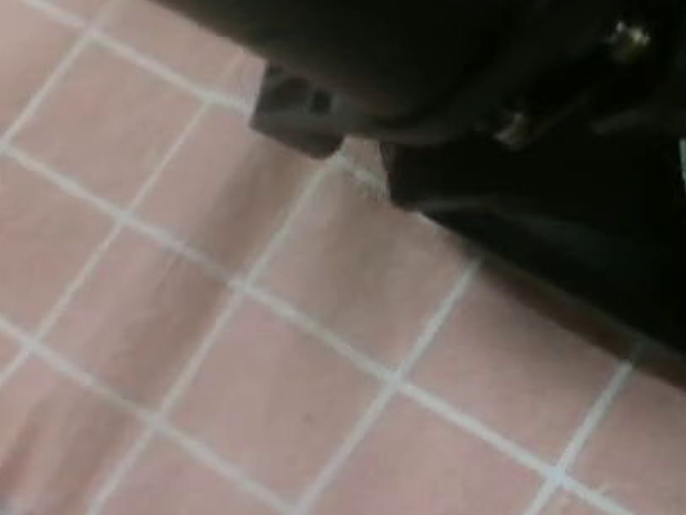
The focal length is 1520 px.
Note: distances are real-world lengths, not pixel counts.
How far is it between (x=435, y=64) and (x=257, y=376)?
12.9cm

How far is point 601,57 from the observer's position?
282 mm

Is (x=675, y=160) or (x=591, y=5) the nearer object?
(x=591, y=5)

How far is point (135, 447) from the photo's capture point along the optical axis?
39.3 centimetres

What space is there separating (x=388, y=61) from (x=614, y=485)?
11.9 centimetres

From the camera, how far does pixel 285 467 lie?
376mm

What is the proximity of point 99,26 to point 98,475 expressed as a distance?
0.429ft

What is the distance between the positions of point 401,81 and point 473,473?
11.1 centimetres

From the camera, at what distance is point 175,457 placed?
388mm

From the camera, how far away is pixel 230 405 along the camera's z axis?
1.273ft

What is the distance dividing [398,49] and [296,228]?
4.96 inches

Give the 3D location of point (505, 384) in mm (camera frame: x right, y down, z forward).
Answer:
(38, 30, 362)

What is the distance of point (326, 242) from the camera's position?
1.297 ft

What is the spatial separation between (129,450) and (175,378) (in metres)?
0.021

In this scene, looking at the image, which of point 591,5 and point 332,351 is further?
point 332,351

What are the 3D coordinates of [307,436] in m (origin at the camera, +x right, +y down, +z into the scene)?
(-0.008, 0.044, 0.377)

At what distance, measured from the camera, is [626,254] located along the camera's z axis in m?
0.358

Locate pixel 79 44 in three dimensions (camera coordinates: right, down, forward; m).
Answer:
(-0.071, -0.059, 0.449)

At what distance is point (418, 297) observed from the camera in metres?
0.379

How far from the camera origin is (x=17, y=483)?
0.402m
